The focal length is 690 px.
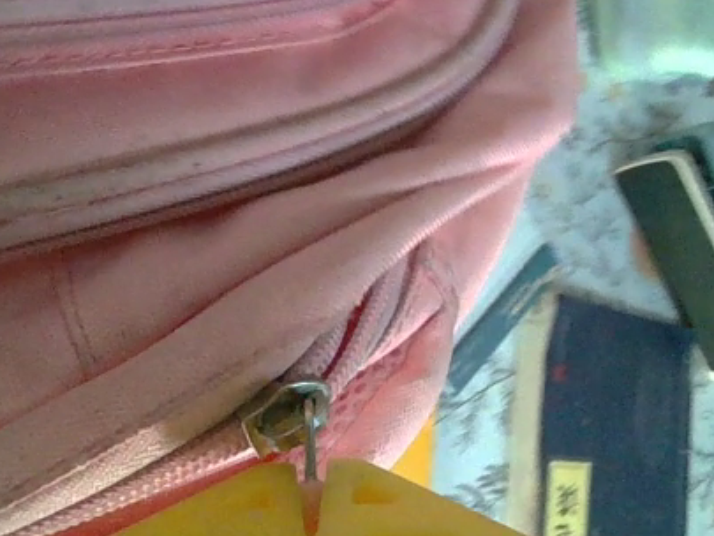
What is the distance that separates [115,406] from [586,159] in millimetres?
339

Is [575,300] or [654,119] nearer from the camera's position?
[575,300]

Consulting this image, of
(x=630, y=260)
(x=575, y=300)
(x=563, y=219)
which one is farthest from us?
(x=630, y=260)

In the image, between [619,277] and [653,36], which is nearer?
[653,36]

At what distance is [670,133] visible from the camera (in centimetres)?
42.5

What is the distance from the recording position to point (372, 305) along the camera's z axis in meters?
0.106

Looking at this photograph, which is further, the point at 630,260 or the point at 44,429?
the point at 630,260

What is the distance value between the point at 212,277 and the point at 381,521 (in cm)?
4.3

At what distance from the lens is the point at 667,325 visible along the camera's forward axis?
39.0 centimetres

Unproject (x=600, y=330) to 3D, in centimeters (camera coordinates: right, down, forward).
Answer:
(12.0, 3.1, 35.3)

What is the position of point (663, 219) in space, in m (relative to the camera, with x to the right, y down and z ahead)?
(0.165, -0.027, 0.384)

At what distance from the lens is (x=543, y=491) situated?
328 millimetres

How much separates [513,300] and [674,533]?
16.6 centimetres

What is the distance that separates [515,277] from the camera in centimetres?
33.4

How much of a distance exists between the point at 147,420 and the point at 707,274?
14.40 inches

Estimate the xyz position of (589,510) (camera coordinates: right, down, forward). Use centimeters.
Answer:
(11.2, 11.7, 34.5)

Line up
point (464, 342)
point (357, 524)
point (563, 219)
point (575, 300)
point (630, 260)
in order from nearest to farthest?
1. point (357, 524)
2. point (464, 342)
3. point (575, 300)
4. point (563, 219)
5. point (630, 260)

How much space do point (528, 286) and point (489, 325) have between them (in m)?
0.033

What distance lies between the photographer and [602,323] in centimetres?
35.3

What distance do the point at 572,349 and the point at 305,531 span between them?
0.288m

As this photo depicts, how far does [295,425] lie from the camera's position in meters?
0.089

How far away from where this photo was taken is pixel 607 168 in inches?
15.32

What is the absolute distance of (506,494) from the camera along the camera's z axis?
330 millimetres
